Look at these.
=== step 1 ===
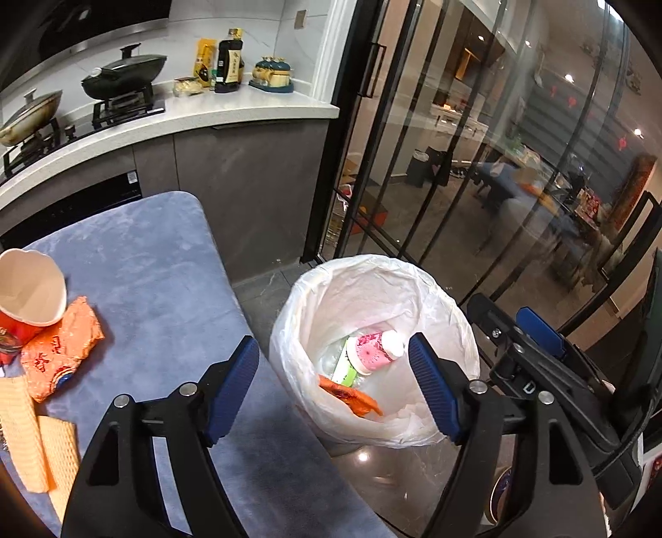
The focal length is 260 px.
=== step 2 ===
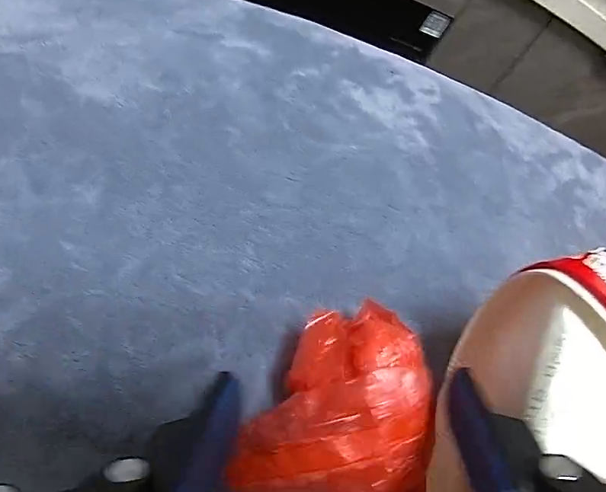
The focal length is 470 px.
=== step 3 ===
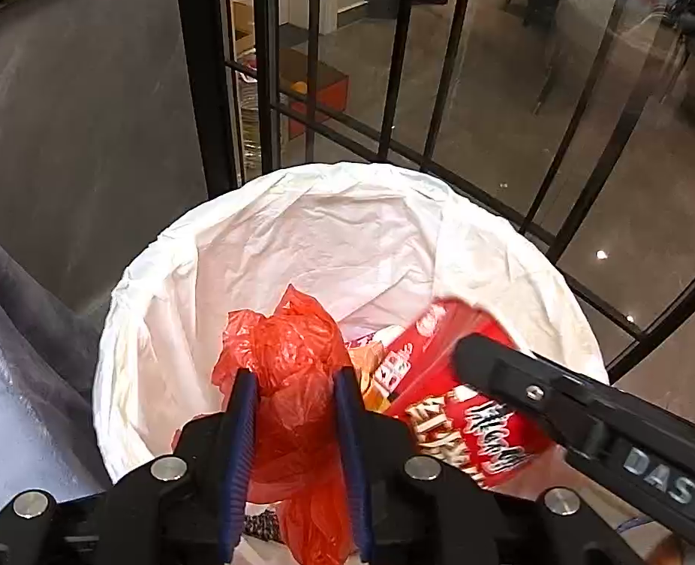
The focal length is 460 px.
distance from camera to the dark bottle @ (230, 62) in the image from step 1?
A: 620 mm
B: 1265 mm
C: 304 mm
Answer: A
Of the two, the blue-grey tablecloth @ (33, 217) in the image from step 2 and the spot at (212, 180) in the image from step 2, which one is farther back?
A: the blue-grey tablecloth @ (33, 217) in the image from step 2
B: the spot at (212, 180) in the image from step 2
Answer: B
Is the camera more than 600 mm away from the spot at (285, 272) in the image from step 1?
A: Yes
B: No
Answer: A
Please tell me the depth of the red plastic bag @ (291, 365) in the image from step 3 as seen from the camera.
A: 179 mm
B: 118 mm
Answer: B
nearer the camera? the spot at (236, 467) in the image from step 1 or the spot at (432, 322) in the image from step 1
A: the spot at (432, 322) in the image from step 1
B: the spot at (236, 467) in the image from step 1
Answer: B
